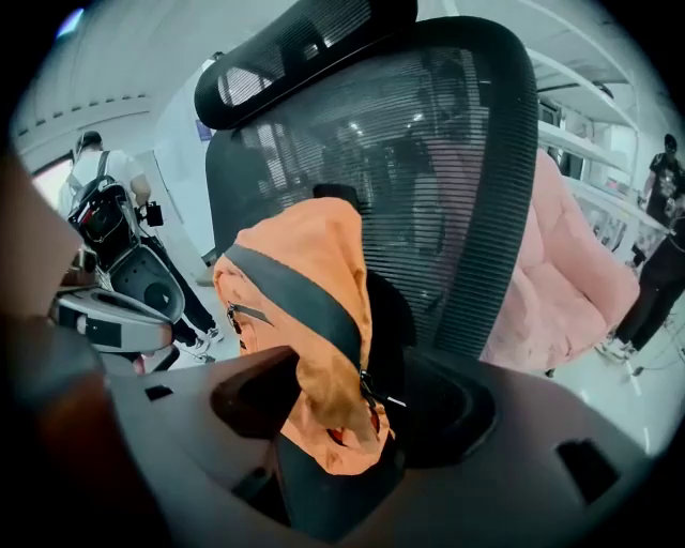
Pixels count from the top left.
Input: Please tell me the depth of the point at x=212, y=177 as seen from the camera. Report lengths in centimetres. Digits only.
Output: 25.2
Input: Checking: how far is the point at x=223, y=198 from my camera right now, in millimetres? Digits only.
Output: 256
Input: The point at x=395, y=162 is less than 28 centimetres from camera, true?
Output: yes
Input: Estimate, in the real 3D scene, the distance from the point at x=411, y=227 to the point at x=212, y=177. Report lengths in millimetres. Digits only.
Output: 386
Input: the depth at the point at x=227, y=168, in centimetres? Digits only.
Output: 23.7
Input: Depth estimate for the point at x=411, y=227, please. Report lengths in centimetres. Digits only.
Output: 14.9
